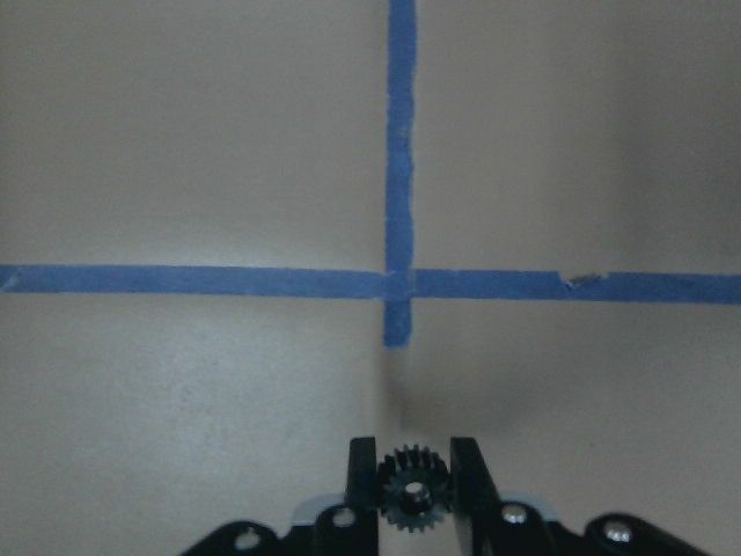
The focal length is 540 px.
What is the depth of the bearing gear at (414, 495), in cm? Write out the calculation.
Actual size ~ 2.1 cm
Edge pixels: (414, 445), (414, 529)
Size in the image = 529 - 445 = 84 px
Depth = focal length * actual size / size in the image = 540 * 2.1 / 84 = 13.5 cm
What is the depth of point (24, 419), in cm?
19.5
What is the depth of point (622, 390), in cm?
18.4
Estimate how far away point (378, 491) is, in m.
0.131
